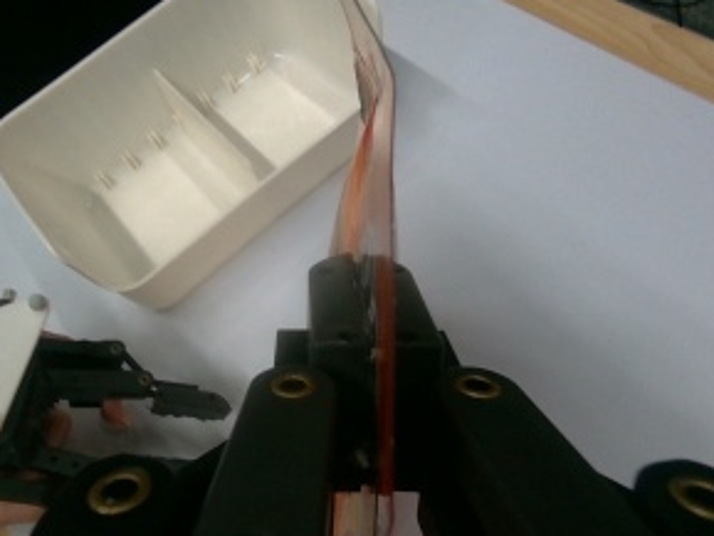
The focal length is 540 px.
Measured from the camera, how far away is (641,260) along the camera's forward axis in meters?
0.33

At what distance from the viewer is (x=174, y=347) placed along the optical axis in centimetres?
33.7

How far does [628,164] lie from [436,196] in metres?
0.12

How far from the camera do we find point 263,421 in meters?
0.07

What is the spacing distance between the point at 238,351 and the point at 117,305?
3.86 inches

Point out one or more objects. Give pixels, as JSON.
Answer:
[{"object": "thin orange film", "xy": [379, 228]}]

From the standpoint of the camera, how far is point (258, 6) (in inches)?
15.56

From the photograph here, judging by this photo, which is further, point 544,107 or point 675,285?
point 544,107

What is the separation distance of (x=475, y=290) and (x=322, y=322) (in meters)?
0.25

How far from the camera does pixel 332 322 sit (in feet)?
0.29

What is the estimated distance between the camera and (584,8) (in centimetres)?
44.7

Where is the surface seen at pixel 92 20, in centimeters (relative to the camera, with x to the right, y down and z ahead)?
(-60.2, -56.4, 116.9)

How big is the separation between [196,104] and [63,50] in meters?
1.02

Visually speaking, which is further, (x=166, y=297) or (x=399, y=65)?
(x=399, y=65)

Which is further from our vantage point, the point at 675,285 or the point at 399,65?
the point at 399,65

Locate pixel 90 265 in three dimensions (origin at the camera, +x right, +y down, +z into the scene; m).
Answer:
(-0.169, -0.002, 0.324)

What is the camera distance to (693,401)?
0.29m

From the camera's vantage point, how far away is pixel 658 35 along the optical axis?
0.42m
